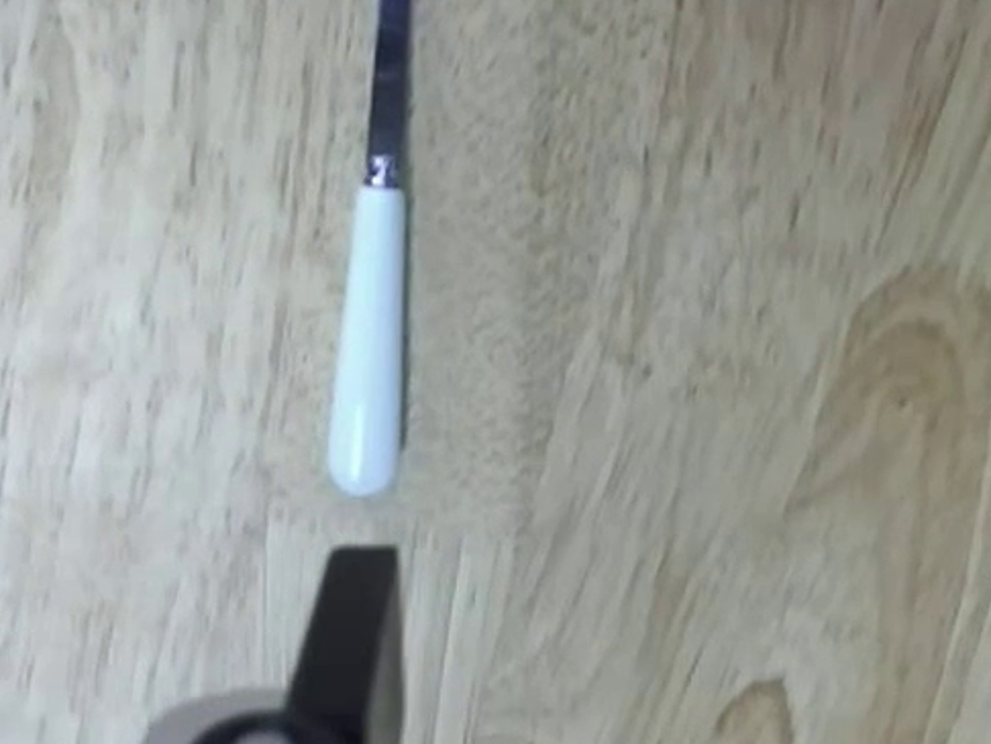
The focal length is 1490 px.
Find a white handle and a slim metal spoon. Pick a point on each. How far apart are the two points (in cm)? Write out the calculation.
White handle: pixel (374, 280), depth ≈ 27.1 cm
Slim metal spoon: pixel (366, 427), depth ≈ 28.2 cm
Gap across the image ≈ 2.7 cm
Depth gap = 28.2 - 27.1 = 1.1 cm
Straight-line distance = √(gap across the image² + depth gap²) = √(2.7² + 1.1²) = 2.9 cm
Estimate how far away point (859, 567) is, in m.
0.310
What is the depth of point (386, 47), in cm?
25.7
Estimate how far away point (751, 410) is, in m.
0.293
